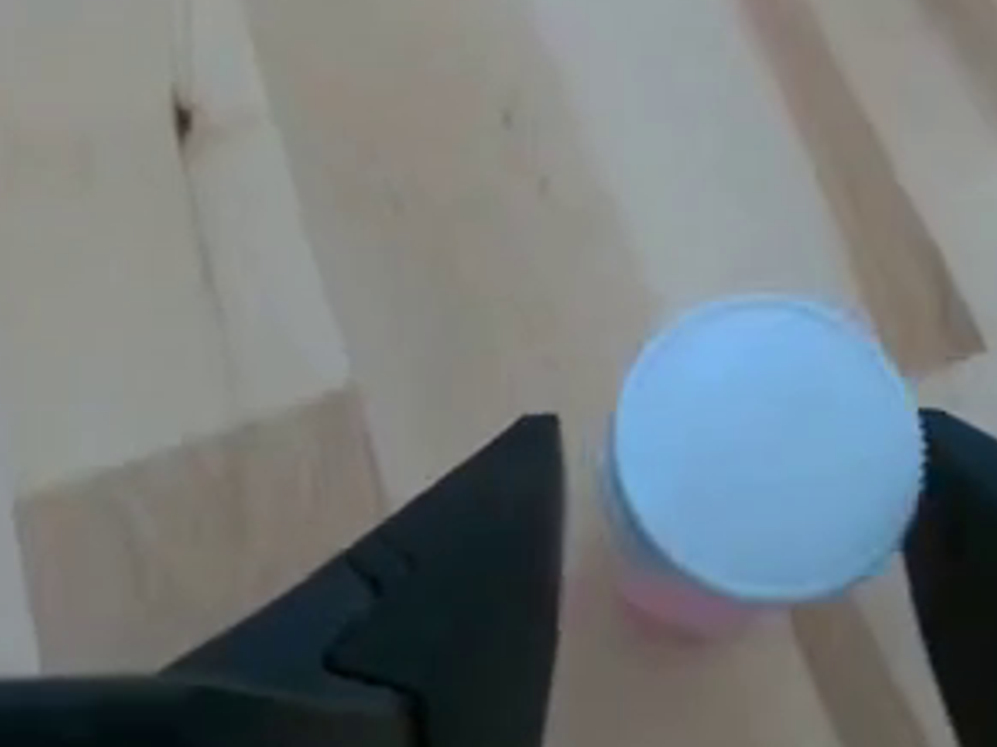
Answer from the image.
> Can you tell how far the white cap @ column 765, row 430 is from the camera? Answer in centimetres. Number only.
9.3
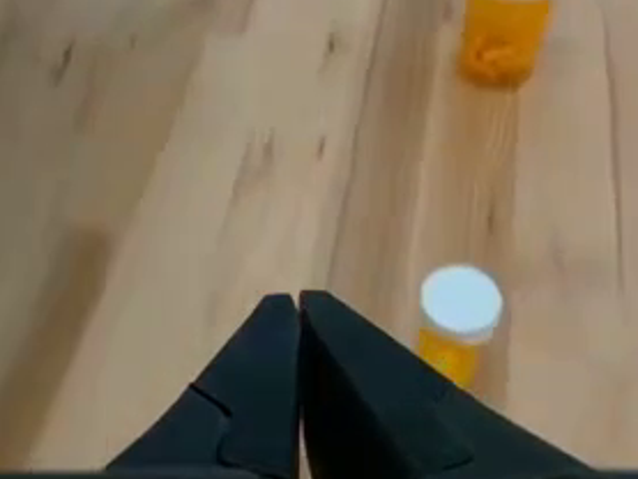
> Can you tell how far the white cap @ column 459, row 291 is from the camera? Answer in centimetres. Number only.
25.2
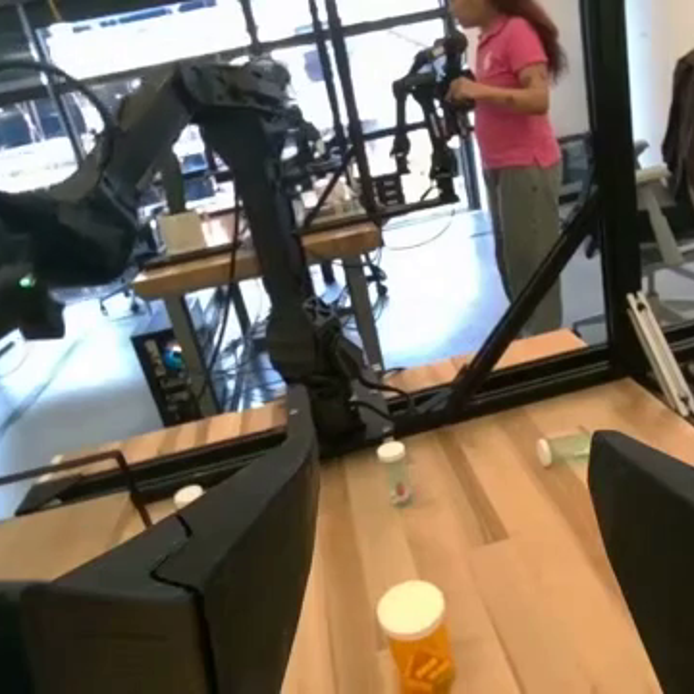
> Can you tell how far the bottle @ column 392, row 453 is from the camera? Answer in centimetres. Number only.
61.0
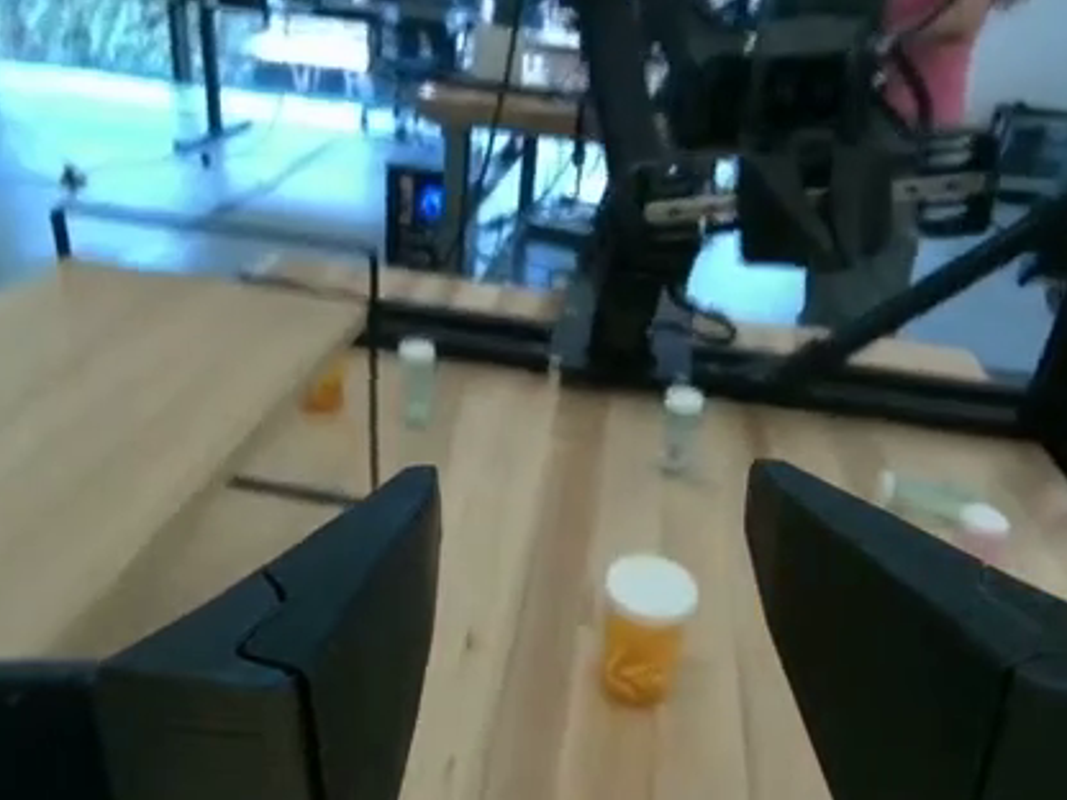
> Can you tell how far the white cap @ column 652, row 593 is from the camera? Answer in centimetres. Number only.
40.5
